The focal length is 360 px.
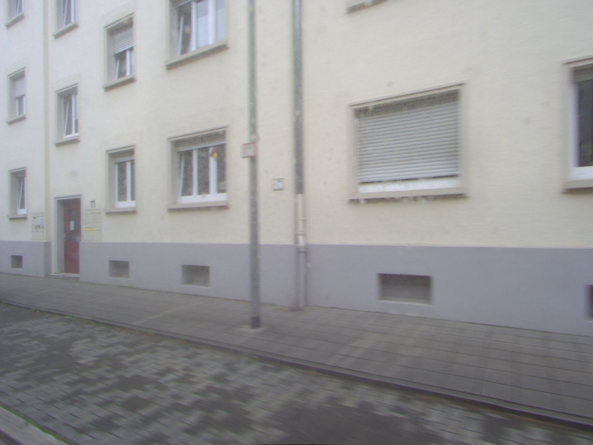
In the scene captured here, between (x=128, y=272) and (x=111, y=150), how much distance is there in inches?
119

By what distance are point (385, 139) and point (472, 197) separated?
5.36ft

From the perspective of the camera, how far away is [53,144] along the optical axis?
11.1 meters

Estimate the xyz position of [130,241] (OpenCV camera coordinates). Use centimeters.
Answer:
(-407, 45, 891)

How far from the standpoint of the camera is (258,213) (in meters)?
5.24

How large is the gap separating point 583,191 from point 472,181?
1270 millimetres

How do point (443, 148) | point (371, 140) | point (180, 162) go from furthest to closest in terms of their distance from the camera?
point (180, 162), point (371, 140), point (443, 148)

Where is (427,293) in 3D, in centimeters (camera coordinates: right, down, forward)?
(204, 106, 561)

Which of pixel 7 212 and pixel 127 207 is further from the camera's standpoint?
pixel 7 212

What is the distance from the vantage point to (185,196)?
333 inches

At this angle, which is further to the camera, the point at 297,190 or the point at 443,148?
the point at 297,190

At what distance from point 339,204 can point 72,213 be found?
29.7 feet

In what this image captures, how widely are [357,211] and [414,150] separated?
4.18ft

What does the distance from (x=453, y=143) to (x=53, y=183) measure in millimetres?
11241

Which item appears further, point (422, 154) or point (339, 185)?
point (339, 185)

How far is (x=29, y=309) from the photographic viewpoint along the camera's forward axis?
7.17 m

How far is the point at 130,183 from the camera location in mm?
9275

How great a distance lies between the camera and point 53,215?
11.1m

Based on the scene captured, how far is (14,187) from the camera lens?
12.3 m

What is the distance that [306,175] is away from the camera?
6547 mm

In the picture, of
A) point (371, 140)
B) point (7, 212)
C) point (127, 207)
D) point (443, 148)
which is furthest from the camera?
point (7, 212)

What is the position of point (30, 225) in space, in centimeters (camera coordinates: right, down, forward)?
(-844, 9, 1157)

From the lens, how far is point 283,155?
661cm
